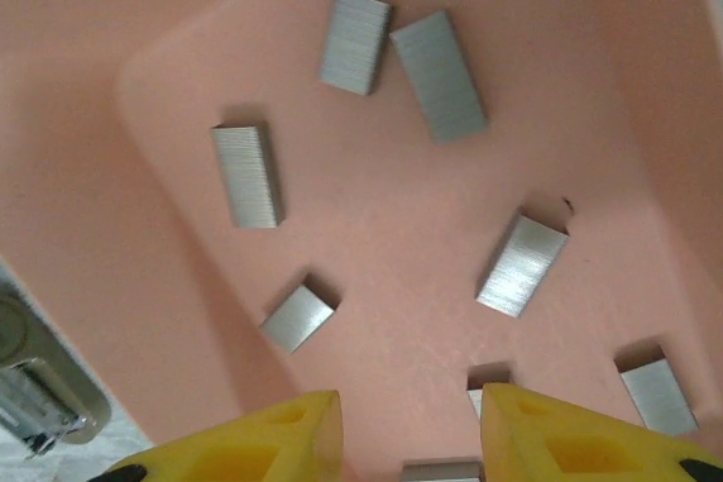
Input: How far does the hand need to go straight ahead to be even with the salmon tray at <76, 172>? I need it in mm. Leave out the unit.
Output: 35
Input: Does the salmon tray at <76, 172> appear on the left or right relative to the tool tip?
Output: left
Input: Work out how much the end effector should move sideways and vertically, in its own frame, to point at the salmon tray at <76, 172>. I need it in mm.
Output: left: 75; up: 35
